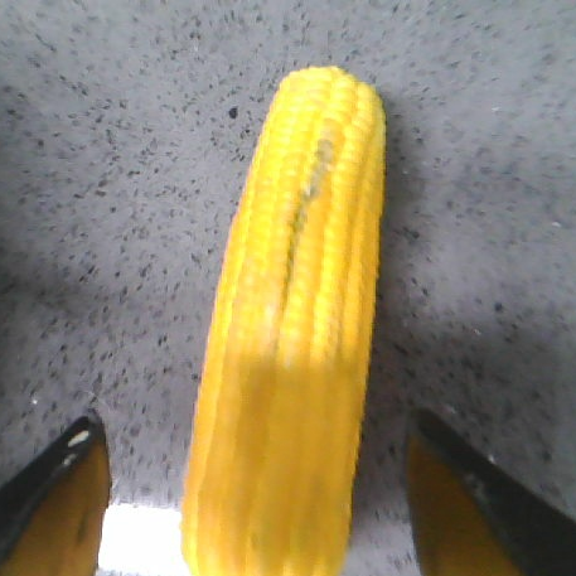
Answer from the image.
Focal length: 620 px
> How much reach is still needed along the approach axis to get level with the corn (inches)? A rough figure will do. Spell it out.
two inches
